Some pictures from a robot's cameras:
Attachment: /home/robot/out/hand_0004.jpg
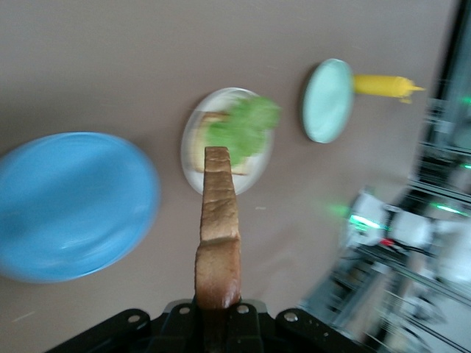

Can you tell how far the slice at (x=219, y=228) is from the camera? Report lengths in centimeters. 14.3 cm
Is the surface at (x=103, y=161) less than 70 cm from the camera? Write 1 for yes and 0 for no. 1
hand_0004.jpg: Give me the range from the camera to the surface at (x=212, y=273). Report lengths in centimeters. 12.3 cm
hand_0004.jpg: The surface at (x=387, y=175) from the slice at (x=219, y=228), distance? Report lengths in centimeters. 131.2 cm
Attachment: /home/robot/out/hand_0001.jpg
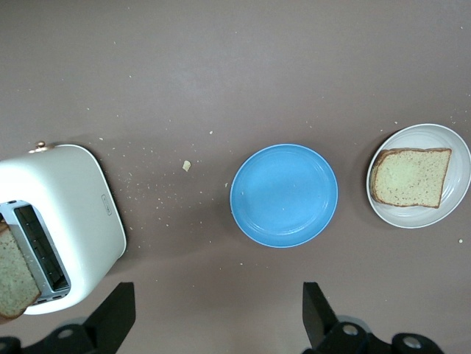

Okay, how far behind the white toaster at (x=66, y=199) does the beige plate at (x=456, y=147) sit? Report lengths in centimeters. 12.5 cm
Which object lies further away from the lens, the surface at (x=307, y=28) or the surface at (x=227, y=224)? the surface at (x=227, y=224)
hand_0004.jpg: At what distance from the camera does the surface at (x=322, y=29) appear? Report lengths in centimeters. 63.4 cm
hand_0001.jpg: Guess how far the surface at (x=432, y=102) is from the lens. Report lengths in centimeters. 51.1 cm
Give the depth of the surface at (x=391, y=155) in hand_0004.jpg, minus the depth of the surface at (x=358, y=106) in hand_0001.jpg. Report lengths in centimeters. 71.6 cm
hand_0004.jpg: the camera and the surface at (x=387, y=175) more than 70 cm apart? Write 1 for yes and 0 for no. 1
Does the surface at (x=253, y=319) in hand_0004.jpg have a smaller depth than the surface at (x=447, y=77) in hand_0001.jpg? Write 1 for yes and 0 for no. 1
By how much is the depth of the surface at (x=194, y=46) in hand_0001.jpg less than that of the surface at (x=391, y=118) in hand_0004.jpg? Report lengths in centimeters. 61.6 cm
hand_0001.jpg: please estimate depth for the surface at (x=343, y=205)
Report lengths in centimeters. 55.4 cm
